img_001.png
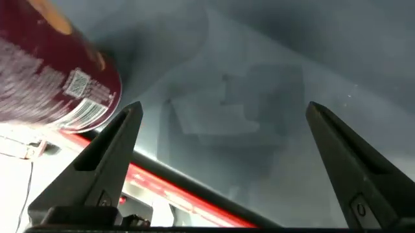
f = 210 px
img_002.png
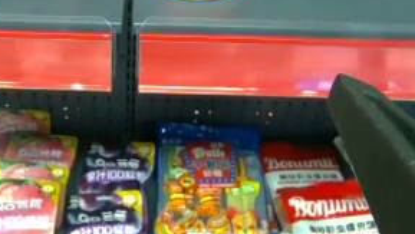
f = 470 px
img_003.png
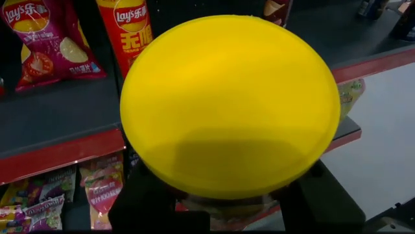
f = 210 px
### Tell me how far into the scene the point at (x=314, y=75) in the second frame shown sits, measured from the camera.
32.6 cm, roughly.

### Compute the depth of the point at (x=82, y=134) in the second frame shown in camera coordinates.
About 75.9 cm from the camera.

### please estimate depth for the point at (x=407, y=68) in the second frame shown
About 33.2 cm.

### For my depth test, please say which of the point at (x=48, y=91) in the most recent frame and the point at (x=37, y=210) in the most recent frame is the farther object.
That would be the point at (x=37, y=210) in the most recent frame.

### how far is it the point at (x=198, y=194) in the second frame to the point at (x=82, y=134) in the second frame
Best guess: 22.8 cm.

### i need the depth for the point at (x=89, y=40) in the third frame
It's 50.4 cm away.

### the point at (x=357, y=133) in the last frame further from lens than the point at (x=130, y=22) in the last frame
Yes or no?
Yes.

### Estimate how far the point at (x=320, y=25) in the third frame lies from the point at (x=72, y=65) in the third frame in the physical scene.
Close to 65.2 cm.

